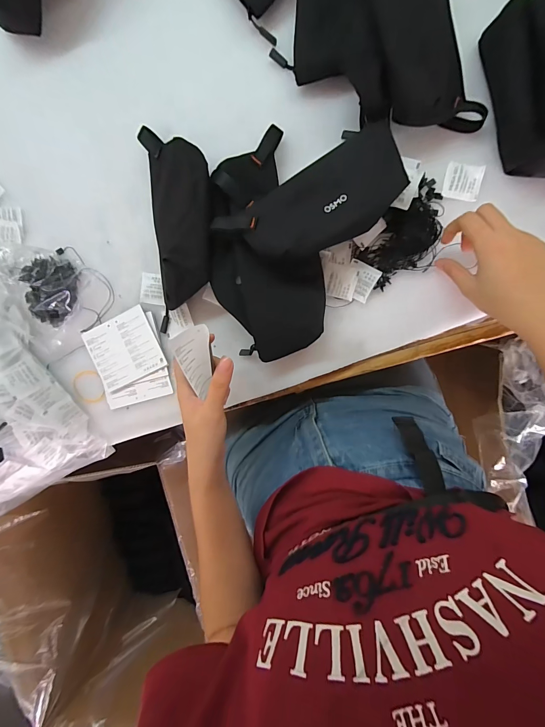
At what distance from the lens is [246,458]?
1.548 ft

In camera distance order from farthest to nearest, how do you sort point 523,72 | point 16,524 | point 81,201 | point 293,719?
point 16,524, point 81,201, point 523,72, point 293,719

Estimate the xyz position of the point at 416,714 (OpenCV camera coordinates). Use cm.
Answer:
(7.7, 18.8, 17.0)

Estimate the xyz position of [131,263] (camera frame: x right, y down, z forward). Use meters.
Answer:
(-0.196, -0.138, 0.440)

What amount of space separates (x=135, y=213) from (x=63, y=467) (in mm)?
378

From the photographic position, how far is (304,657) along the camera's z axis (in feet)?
0.666

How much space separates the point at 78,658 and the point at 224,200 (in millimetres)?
1262

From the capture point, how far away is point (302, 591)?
0.236 meters

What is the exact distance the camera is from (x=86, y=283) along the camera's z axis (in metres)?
0.448

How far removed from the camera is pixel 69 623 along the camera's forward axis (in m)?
0.856

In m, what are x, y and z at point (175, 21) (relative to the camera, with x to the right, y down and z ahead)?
(-0.122, -0.430, 0.400)

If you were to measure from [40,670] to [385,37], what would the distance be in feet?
4.295

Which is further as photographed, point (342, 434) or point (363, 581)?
point (342, 434)

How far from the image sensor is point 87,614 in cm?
89.7

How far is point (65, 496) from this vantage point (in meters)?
0.859

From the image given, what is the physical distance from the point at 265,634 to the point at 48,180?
1.904 feet

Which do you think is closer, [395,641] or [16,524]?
[395,641]

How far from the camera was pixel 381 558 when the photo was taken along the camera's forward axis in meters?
0.235

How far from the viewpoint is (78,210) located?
442 millimetres

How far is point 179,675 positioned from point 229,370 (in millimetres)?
262

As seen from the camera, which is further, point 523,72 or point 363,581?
point 523,72

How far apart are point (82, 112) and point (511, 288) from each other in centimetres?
56.1

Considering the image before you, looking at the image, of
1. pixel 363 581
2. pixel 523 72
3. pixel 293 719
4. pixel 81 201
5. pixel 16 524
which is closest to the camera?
pixel 293 719
